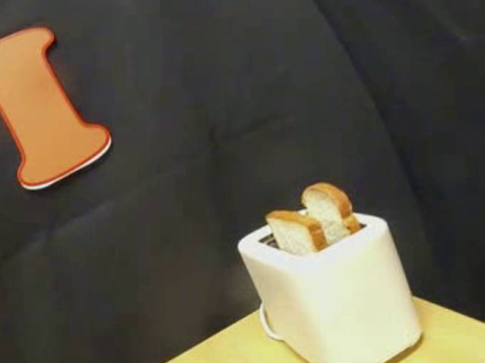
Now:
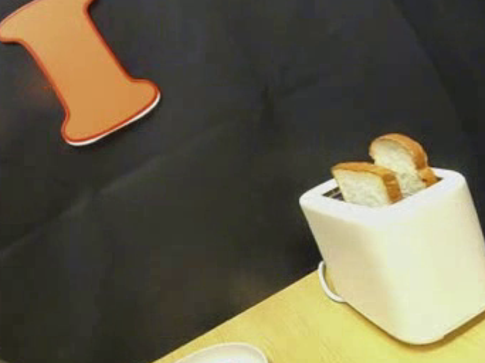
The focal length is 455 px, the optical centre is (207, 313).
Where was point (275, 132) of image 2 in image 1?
[220, 175]
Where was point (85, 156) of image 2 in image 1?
[40, 199]
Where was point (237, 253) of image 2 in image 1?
[183, 292]
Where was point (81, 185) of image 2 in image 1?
[36, 226]
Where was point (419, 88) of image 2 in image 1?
[360, 128]
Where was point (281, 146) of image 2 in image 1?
[227, 188]
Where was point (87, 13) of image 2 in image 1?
[45, 56]
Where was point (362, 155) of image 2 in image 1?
[296, 202]
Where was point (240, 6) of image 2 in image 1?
[191, 51]
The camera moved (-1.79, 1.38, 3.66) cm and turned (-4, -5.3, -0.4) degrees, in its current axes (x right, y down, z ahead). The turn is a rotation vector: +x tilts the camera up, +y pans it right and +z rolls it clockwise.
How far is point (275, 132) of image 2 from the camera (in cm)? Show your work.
Same point in image 1: (220, 175)
Lens distortion: too large to triangulate
Estimated depth ~ 64.3 cm
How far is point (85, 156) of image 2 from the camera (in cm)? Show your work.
Same point in image 1: (40, 199)
Lens distortion: too large to triangulate
Estimated depth ~ 62.1 cm
